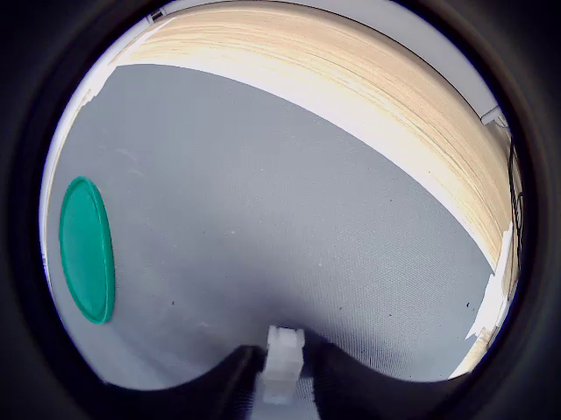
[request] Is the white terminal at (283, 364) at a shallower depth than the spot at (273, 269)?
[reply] Yes
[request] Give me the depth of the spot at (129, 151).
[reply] Somewhere near 8.5 centimetres.
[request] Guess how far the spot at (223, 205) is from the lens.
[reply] The camera is 8.2 centimetres from the spot at (223, 205).
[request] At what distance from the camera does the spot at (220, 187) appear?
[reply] Maybe 8.3 centimetres.
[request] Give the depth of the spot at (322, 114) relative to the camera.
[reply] Its depth is about 8.4 centimetres.
